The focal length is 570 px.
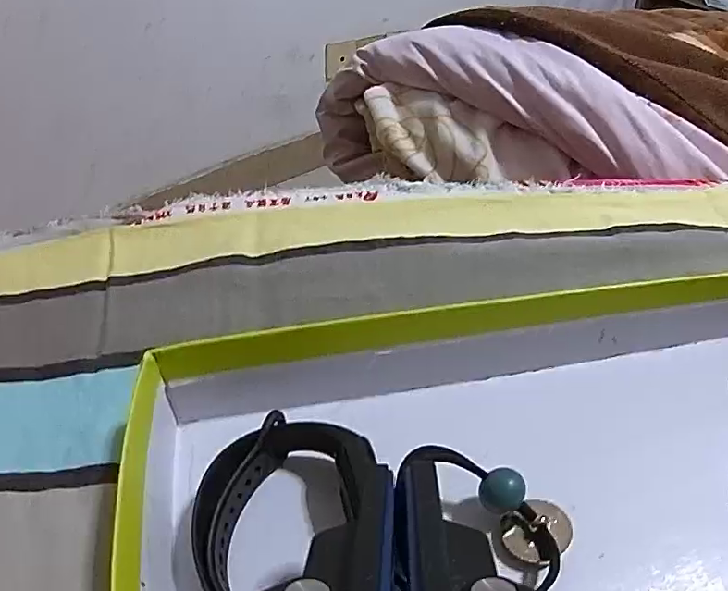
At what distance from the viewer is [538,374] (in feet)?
0.64

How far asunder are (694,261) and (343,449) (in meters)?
0.21

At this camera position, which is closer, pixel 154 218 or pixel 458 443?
pixel 458 443

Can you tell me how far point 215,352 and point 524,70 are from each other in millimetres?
425

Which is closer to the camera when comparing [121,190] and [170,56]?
[170,56]

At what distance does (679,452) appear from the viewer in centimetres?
16.7

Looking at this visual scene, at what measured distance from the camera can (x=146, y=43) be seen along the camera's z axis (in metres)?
0.97

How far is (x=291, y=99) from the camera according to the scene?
4.117ft

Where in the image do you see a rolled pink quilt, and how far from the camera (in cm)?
(497, 104), 49.2 cm

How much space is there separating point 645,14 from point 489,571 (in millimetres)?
885

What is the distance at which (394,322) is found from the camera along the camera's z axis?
17.7cm

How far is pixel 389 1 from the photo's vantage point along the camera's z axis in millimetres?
1263

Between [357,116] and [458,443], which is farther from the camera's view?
[357,116]

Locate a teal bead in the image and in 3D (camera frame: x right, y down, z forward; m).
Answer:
[501,489], at (0.038, 0.053, 0.147)

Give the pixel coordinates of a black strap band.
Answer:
(256,491)

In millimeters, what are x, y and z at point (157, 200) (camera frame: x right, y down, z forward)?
(-444, -208, 1161)

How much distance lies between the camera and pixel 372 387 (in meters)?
0.19

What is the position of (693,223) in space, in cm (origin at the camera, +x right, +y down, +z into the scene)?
(18.1, -4.3, 27.6)

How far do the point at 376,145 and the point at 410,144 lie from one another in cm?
4.1

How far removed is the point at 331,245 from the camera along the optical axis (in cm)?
25.7
